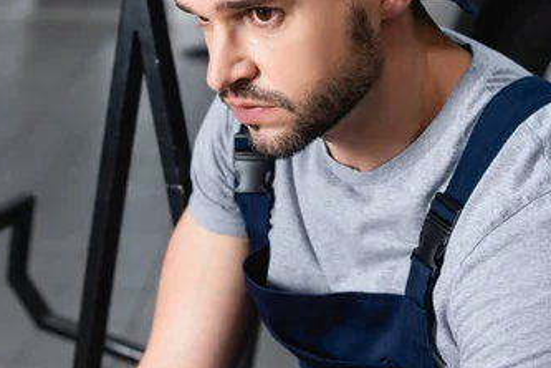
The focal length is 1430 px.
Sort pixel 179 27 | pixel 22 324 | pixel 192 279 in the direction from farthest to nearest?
pixel 179 27
pixel 22 324
pixel 192 279

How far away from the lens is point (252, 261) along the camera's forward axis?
5.86ft

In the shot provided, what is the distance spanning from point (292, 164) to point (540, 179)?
38 cm

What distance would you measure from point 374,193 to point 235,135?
0.23 metres

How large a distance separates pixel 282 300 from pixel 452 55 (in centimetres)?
35

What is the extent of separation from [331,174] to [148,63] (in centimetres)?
37

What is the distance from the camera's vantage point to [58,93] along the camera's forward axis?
19.9 feet

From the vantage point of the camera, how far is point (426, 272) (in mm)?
1548

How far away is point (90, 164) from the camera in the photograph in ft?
16.9

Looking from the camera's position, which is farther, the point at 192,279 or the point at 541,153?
the point at 192,279

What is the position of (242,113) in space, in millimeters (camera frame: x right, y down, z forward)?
(-37, -78, 1580)

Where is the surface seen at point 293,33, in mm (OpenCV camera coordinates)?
(19, -159, 1514)

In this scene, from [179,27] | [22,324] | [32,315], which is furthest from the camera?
[179,27]

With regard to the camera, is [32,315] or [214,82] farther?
[32,315]

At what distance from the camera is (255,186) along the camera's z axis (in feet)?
5.85

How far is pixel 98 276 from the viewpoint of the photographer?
207 centimetres

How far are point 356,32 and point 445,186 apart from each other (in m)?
0.20

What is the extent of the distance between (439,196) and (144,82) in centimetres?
66

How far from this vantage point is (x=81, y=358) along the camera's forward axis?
2103 millimetres

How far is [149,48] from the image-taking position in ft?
6.35

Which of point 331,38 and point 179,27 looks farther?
point 179,27

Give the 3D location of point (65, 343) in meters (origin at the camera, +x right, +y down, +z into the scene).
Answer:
(-0.56, 0.43, 3.81)

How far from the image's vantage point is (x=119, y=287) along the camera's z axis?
415cm
